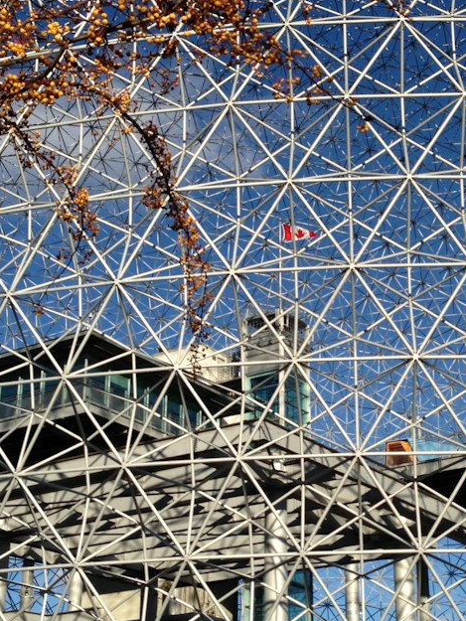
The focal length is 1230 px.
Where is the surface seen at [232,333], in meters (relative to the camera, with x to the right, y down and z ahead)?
(-0.01, 0.35, 18.84)

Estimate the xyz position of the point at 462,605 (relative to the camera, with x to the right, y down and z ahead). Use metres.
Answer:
(5.43, 6.99, 28.83)

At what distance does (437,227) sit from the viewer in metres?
22.2

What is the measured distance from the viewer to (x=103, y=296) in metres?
19.4

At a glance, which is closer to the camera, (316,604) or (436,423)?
(316,604)

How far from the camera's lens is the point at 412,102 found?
2574 cm

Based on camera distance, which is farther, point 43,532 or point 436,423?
point 436,423

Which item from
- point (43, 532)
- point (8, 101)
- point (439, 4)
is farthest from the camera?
point (439, 4)

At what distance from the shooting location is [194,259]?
493 inches

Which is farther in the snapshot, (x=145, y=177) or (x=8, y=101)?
(x=145, y=177)

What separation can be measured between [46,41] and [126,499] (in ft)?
49.3

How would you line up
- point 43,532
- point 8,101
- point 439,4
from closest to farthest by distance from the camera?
point 8,101 → point 43,532 → point 439,4

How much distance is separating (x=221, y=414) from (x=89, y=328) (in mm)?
2466

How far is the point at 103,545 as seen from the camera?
62.4ft

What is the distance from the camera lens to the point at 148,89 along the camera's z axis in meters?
21.8

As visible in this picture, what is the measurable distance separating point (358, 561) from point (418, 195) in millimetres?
6112

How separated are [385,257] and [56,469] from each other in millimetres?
6580

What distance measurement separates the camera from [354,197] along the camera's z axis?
23400 mm

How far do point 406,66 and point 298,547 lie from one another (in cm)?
1111

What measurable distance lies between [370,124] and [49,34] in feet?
46.4

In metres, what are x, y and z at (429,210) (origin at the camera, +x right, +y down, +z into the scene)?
(3.53, -1.80, 21.95)

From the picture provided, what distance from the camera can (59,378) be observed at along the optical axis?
18821mm

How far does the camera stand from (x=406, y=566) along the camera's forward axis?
2098 centimetres
